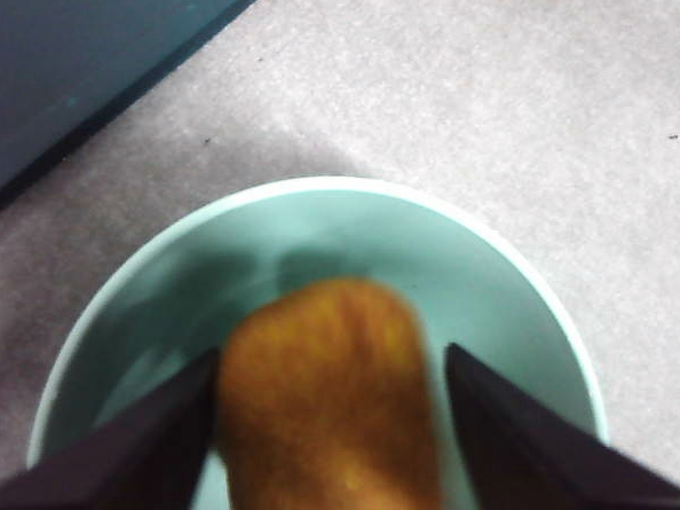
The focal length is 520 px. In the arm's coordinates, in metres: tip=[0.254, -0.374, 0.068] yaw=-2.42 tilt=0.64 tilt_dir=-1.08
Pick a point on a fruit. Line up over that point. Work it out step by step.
Fruit: at (327, 420)
Where the gripper would land: (340, 360)
Offset right in the picture ≈ -0.006 m
Offset up in the picture ≈ -0.012 m
Picture right, in the arm's axes = (cos(yaw), sin(yaw)) = (cos(-2.42), sin(-2.42)) = (-0.751, -0.661)
Picture up, in the arm's axes = (-sin(yaw), cos(yaw)) = (0.661, -0.751)
Move = offset right × picture right + offset up × picture up = -0.006 × (-0.751, -0.661) + (-0.012) × (0.661, -0.751) = (-0.003, 0.013) m
New position = tip + move = (0.254, -0.374) + (-0.003, 0.013) = (0.251, -0.361) m
Length of the move = √((-0.003)² + 0.013²) = 0.013 m
Lined up before the move (within 0.02 m)? 0.013 < 0.02, so yes
